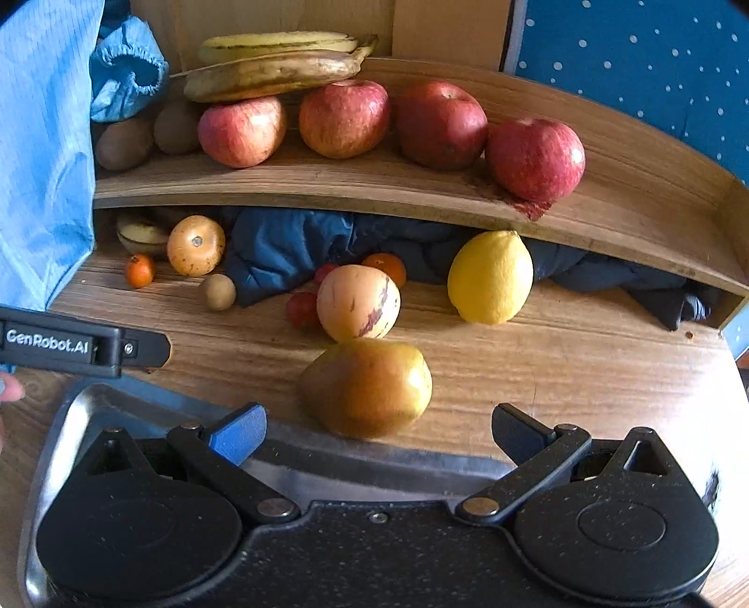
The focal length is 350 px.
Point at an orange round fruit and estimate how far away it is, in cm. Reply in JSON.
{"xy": [139, 271], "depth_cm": 22.9}
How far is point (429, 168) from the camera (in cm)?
22.8
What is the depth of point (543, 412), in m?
0.196
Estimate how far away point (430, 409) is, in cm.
19.7
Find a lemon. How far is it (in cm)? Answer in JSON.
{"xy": [490, 279], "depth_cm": 19.8}
